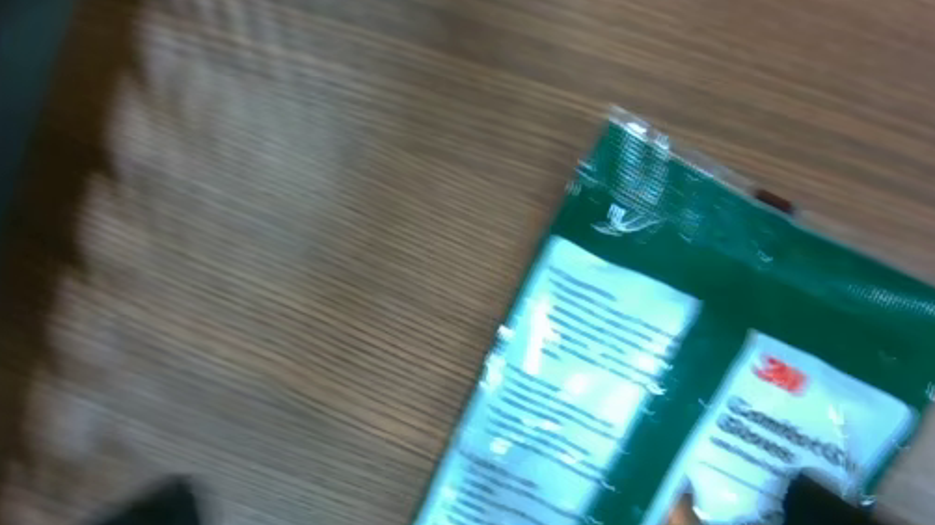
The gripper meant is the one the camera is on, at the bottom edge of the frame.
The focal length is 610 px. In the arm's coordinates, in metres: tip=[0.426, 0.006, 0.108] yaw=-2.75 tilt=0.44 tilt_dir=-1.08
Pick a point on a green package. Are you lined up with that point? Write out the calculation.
Green package: pixel (719, 358)
Where the gripper would land: (503, 388)
Gap right in the picture ≈ 0.071 m
Gap up in the picture ≈ 0.011 m
Picture right, in the arm's axes = (cos(yaw), sin(yaw)) = (cos(-2.75), sin(-2.75)) = (-0.924, -0.382)
Picture up, in the arm's axes = (-sin(yaw), cos(yaw)) = (0.382, -0.924)
Move = gap right · picture right + gap up · picture up = 0.071 · (-0.924, -0.382) + 0.011 · (0.382, -0.924) = (-0.061, -0.037) m
New position = tip + move = (0.426, 0.006) + (-0.061, -0.037) = (0.365, -0.031) m
Length of the move = √((-0.061)² + (-0.037)²) = 0.071 m
Lined up (within 0.02 m)? 0.071 ≥ 0.02, so no
